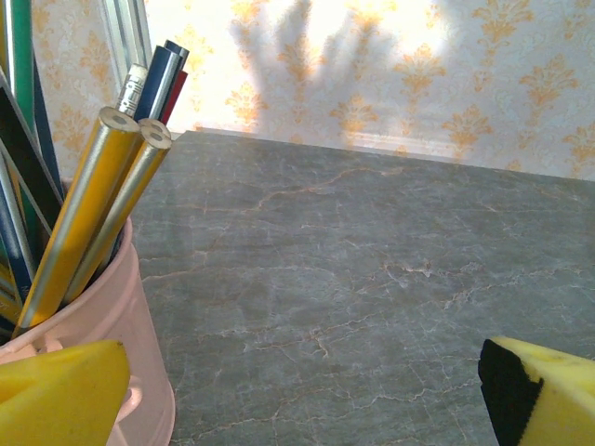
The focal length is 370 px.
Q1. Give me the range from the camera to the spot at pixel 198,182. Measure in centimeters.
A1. 38.5cm.

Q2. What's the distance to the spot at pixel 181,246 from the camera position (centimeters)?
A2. 29.7cm.

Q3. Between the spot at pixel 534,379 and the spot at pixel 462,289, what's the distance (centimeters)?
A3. 21.4cm.

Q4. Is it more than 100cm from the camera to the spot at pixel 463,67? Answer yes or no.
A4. No.

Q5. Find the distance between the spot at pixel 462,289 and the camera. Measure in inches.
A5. 10.7in.

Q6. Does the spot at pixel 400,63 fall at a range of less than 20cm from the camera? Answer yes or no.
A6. No.

